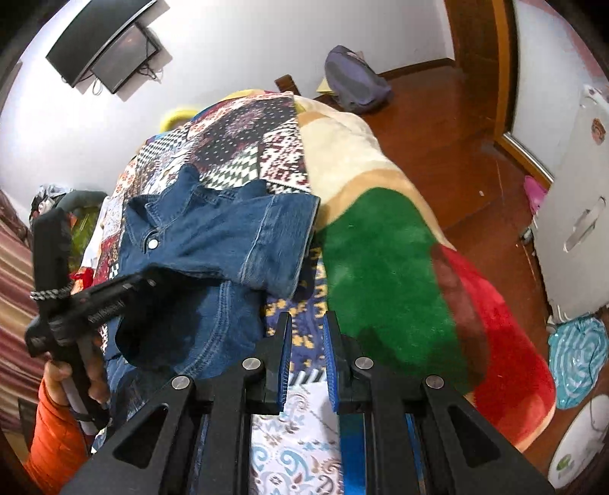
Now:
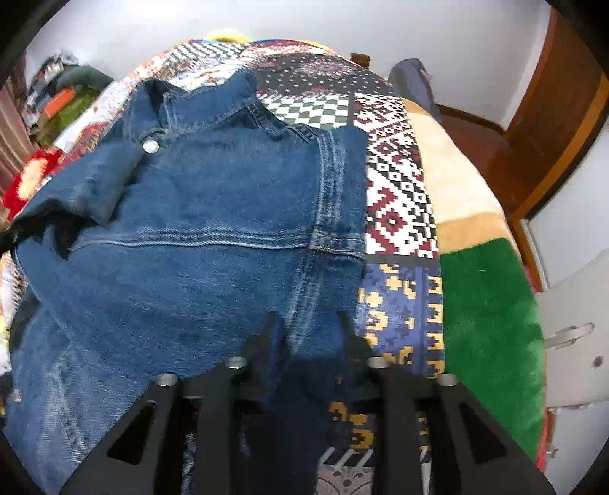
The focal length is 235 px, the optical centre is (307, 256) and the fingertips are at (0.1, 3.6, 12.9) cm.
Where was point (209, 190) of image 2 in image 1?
[191, 258]
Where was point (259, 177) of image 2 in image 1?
[213, 237]
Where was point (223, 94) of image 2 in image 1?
[178, 190]
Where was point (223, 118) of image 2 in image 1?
[185, 207]
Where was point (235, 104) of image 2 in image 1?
[187, 194]
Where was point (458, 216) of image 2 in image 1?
[333, 194]
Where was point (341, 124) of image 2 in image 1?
[253, 172]
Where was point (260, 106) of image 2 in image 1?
[201, 188]
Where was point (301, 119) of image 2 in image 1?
[231, 180]
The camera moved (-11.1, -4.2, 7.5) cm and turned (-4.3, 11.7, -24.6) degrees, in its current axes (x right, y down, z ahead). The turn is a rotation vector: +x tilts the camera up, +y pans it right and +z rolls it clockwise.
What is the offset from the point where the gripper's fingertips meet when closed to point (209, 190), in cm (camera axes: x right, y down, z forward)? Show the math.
In image 1: (191, 258)
Lens distortion: too large to triangulate
Estimated depth ≈ 17.3 cm
Right of the camera ≈ -8.0 cm
Down from the camera ≈ -5.3 cm
From the fingertips = (right, down, depth) - fingertips = (-8.0, -5.3, 17.3) - (0.1, 3.6, 12.9) = (-8.1, -8.9, 4.4) cm
Would the fingertips close on that exact spot? no
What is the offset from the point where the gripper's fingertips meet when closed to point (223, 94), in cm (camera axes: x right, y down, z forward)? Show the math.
In image 1: (178, 190)
Lens distortion: noticeable, but triangulation still works here
With the camera's turn undone = (178, 190) rotated by (4.3, -11.7, 24.6) degrees = (155, 93)
Disparity in x = 155 - 223 = -68 px
Pixels from centre = 155 - 307 = -152 px
Depth = (focal length · move right - pixels from centre · move ahead) / disparity = (235 · (-11.1) - (-152) · 7.5) / (-68) = (-2608.5 - (-1140)) / (-68) = -1468.5 / (-68) = 21.6 cm
Right of the camera ≈ -9.9 cm
Down from the camera ≈ -19.2 cm
From the fingertips = (right, down, depth) - fingertips = (-9.9, -19.2, 21.6) - (0.1, 3.6, 12.9) = (-10.0, -22.8, 8.7) cm
Would the fingertips close on that exact spot? no
